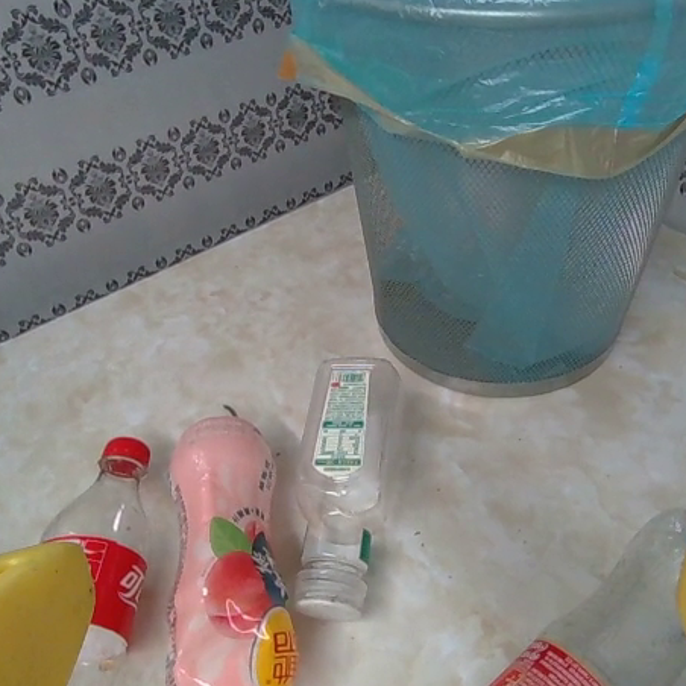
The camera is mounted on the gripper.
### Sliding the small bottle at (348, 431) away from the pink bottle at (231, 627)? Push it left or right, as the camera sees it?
right

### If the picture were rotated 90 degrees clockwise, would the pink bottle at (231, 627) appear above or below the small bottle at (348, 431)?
above

